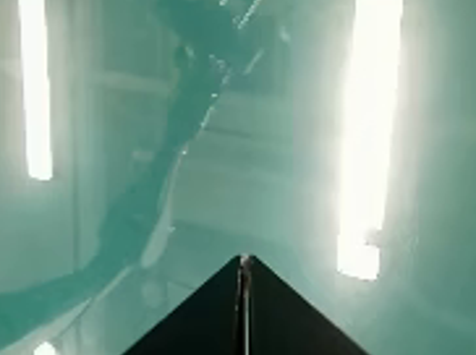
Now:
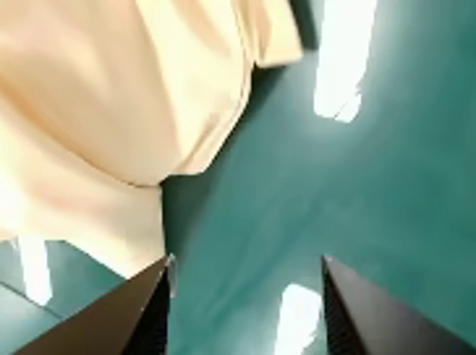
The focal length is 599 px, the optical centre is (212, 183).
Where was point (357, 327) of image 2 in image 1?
on the gripper
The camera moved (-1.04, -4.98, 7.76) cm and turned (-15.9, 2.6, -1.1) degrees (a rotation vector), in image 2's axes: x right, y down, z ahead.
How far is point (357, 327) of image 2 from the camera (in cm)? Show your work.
In image 1: it moves with the camera, so can't triangulate
Depth by eye ≈ 13.3 cm
